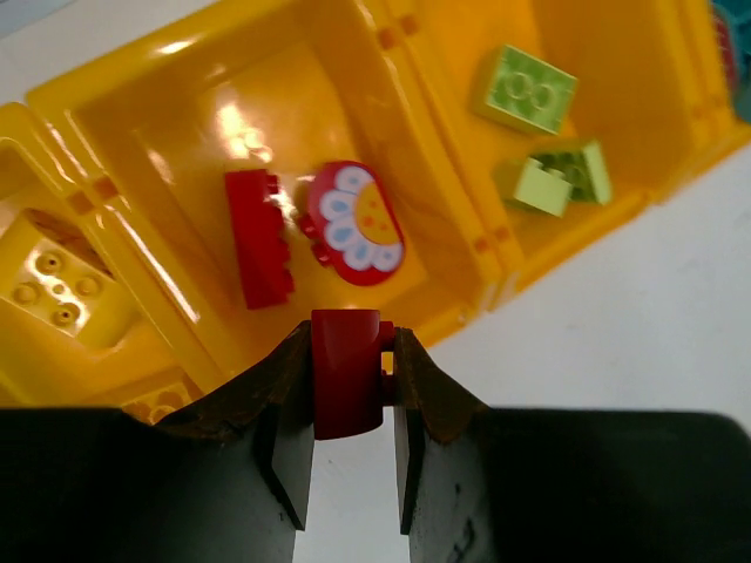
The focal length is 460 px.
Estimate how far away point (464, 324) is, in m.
0.242
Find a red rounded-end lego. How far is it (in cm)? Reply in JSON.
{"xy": [347, 337], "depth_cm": 12.5}
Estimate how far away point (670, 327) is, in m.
0.339
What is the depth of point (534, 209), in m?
0.254
